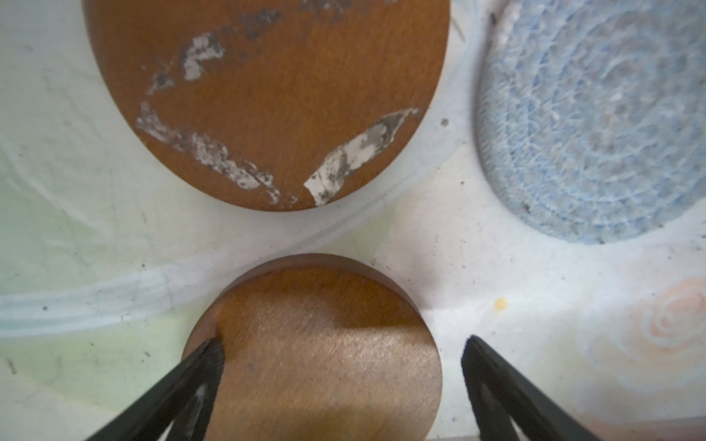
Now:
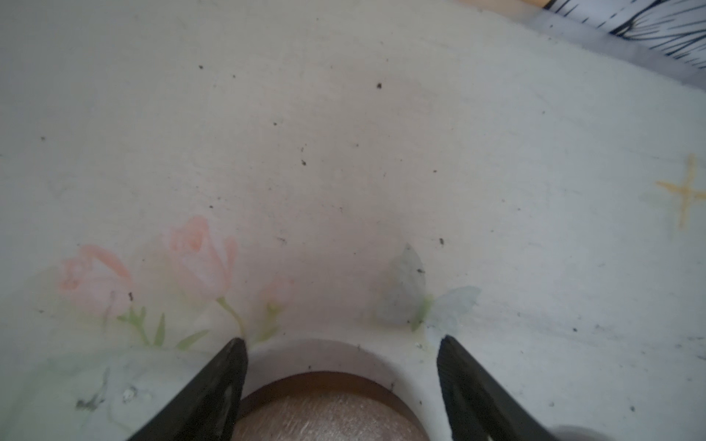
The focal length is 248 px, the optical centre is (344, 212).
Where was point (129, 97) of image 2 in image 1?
out of view
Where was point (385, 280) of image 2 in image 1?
out of view
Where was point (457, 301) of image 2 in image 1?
out of view
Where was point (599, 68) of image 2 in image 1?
out of view
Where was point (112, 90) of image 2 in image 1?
out of view
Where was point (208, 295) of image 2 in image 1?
out of view
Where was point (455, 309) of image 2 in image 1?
out of view
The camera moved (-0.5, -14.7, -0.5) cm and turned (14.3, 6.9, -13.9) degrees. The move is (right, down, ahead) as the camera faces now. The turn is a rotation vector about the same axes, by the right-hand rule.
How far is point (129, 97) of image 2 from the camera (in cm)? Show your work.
Match in image 1: out of view, so can't triangulate
Depth by eye ≈ 9.4 cm
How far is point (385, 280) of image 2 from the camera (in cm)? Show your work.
Match in image 1: out of view, so can't triangulate
Depth by eye ≈ 10.6 cm
